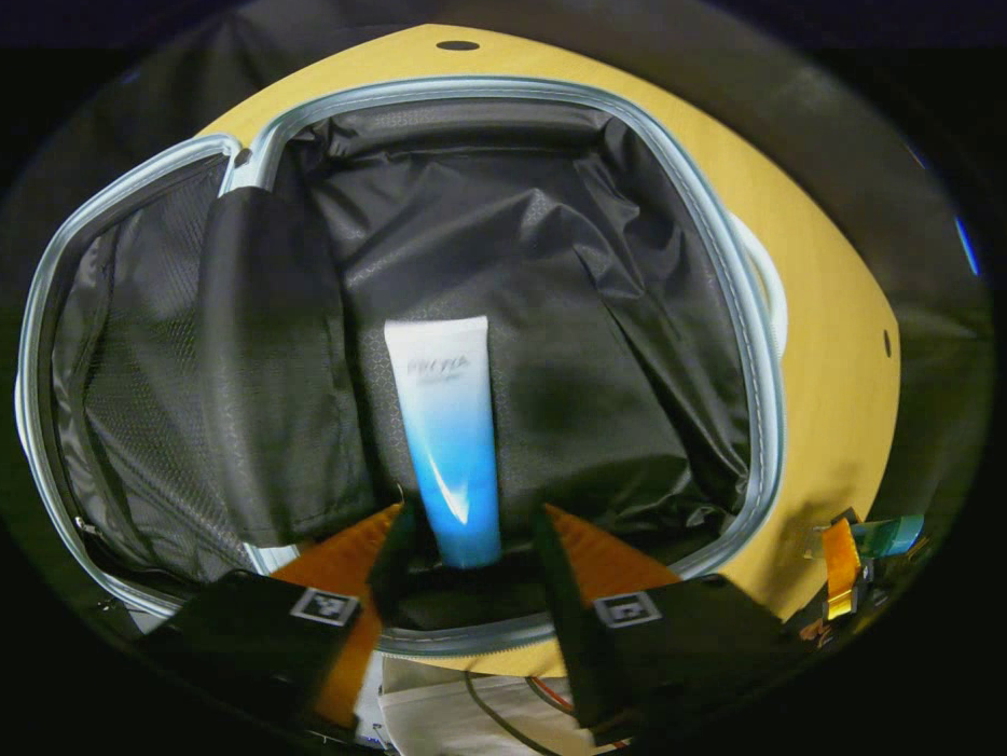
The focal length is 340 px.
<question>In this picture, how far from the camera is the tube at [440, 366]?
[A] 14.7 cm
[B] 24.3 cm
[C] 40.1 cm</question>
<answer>[A] 14.7 cm</answer>
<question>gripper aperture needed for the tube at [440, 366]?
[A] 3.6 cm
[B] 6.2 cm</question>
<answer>[A] 3.6 cm</answer>
